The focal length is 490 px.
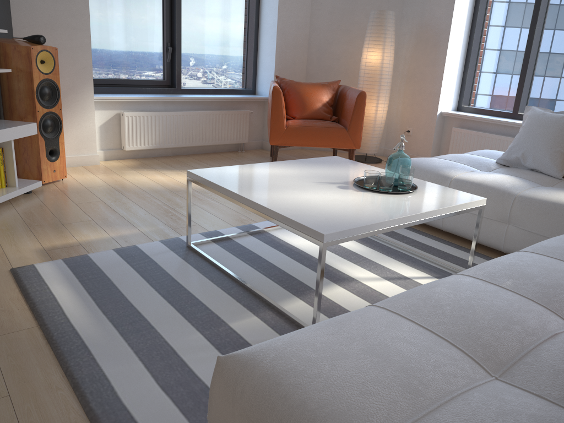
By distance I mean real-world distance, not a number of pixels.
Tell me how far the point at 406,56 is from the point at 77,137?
11.4 ft

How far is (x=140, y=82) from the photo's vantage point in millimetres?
4911

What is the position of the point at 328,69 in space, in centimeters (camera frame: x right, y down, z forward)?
(53, -162, 557)

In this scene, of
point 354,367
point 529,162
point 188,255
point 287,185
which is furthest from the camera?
point 529,162

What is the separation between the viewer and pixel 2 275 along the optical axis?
227 centimetres

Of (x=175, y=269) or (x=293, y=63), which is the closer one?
(x=175, y=269)

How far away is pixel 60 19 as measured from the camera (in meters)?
3.95

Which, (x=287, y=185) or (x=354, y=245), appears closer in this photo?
(x=287, y=185)

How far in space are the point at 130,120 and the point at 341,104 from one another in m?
2.06

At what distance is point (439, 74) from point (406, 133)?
731mm

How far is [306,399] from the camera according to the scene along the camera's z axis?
0.95 metres

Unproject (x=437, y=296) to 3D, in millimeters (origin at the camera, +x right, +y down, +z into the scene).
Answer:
(443, 243, 1394)

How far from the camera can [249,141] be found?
558cm

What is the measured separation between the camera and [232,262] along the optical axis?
2549 mm

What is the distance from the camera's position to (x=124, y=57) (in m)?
4.79

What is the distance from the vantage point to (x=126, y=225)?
301cm

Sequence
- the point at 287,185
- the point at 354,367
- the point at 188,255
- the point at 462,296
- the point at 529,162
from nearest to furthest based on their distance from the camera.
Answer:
the point at 354,367 < the point at 462,296 < the point at 287,185 < the point at 188,255 < the point at 529,162

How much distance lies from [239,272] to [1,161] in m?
1.97

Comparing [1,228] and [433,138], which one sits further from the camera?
[433,138]

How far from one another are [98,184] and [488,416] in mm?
3500

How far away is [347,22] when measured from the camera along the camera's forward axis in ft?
17.7

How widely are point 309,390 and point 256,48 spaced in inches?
200

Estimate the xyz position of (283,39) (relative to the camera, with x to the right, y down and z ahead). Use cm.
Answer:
(2, -187, 531)
